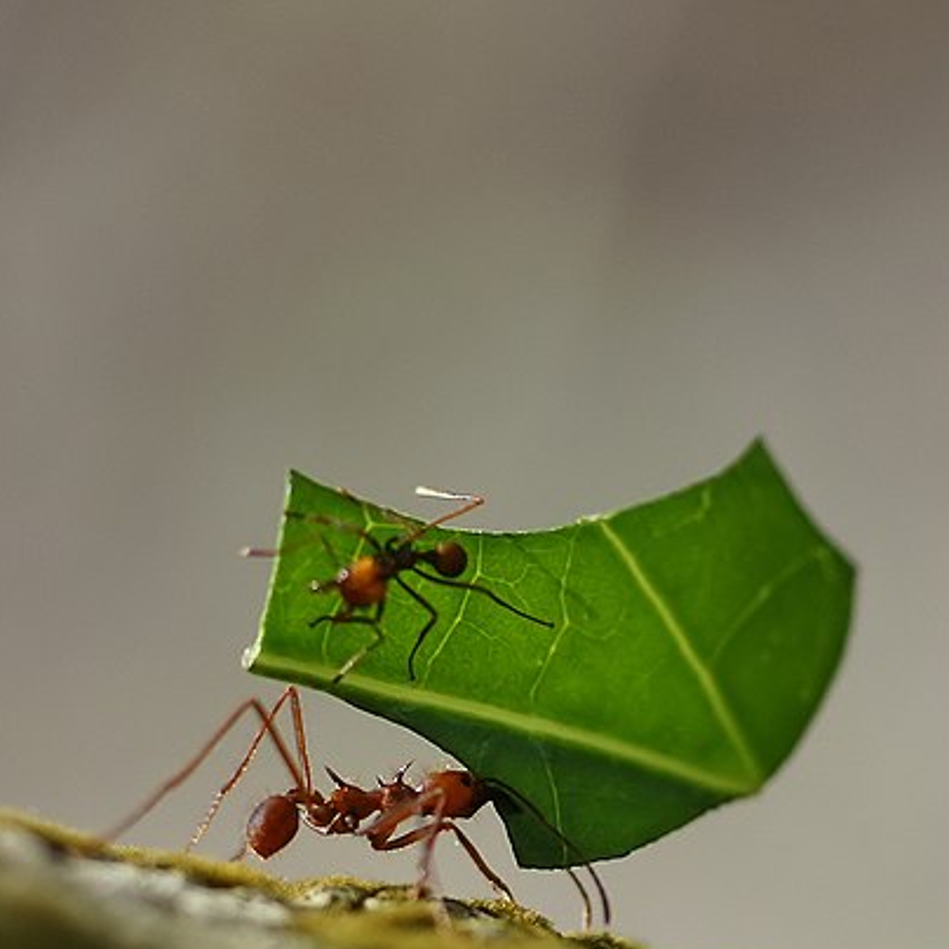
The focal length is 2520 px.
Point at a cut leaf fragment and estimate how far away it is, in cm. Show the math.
Position in the image: (607, 658)
Edges: (259, 635), (837, 658)
Size in the image = sqrt((837 - 259)**2 + (658 - 635)**2) = 578 px
Actual size ~ 1.6 cm
Depth = focal length * actual size / size in the image = 2520 * 1.6 / 578 = 7.0 cm
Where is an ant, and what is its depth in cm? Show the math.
Position in the image: (351, 806)
Edges: (182, 769), (600, 877)
Size in the image = sqrt((600 - 182)**2 + (877 - 769)**2) = 432 px
Actual size ~ 1.5 cm
Depth = focal length * actual size / size in the image = 2520 * 1.5 / 432 = 8.8 cm
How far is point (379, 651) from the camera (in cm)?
7.0
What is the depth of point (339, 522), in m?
0.071
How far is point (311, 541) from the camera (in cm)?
7.0
